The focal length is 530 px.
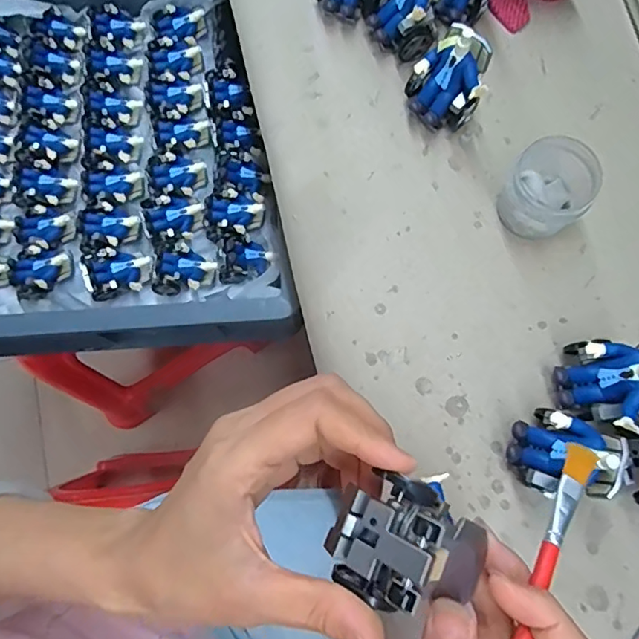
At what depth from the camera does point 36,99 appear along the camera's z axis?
0.578 m

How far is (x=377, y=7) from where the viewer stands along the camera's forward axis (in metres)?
0.394

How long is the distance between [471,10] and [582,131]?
0.406 feet

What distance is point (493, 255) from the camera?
363mm

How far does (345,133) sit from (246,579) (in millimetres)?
305

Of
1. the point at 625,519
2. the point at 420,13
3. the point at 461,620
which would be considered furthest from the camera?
the point at 420,13

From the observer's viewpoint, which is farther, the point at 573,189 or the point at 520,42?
the point at 520,42

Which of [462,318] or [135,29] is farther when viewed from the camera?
[135,29]

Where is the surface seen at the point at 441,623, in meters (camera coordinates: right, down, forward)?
(0.046, 0.114, 0.199)

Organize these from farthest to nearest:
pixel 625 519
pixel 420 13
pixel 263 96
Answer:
pixel 263 96 → pixel 420 13 → pixel 625 519

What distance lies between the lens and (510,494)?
0.324m

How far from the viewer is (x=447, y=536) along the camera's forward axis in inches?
8.13

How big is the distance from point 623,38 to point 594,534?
0.357m

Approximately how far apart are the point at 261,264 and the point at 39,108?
29.9 cm

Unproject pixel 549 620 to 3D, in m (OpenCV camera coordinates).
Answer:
(0.084, 0.109, 0.192)

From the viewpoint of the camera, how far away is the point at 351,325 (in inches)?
13.84

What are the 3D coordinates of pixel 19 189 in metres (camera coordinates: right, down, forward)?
(-0.314, -0.136, 0.555)

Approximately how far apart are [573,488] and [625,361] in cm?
10.0

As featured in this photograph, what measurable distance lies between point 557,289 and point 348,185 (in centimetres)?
15.9

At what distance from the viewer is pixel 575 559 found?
31.6cm

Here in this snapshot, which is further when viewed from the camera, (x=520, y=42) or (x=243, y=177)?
(x=243, y=177)

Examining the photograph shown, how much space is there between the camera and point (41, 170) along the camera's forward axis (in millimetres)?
566

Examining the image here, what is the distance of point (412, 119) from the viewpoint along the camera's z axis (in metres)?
0.388
